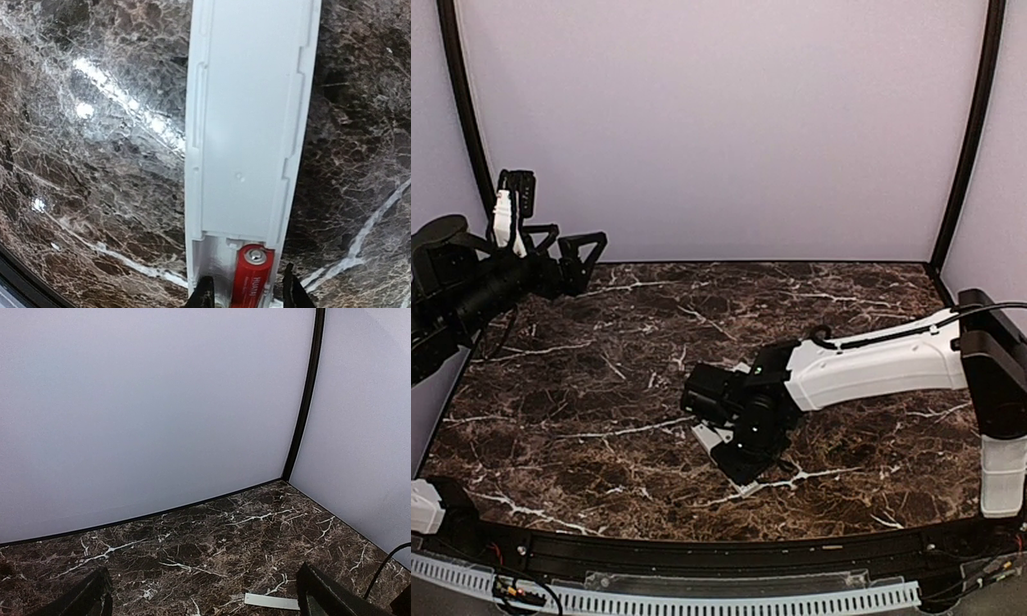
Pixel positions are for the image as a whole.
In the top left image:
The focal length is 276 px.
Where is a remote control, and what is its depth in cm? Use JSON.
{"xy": [251, 115], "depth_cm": 6.3}
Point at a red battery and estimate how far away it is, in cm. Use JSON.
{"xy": [248, 288], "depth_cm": 8.0}
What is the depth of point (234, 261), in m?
0.081
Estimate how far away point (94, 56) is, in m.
0.082
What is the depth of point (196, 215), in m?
0.073
